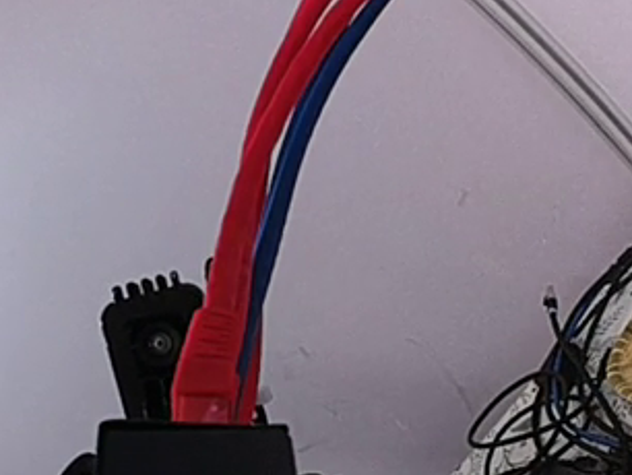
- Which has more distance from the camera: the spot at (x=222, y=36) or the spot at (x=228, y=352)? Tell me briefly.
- the spot at (x=222, y=36)
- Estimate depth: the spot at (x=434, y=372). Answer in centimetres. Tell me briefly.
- Depth: 78.7 centimetres.
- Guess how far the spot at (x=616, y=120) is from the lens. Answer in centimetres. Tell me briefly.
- Maybe 78.7 centimetres.
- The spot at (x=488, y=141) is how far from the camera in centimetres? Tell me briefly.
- I'd estimate 78.6 centimetres.
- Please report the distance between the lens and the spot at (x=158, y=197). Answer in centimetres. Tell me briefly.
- It's roughly 73.3 centimetres from the lens.
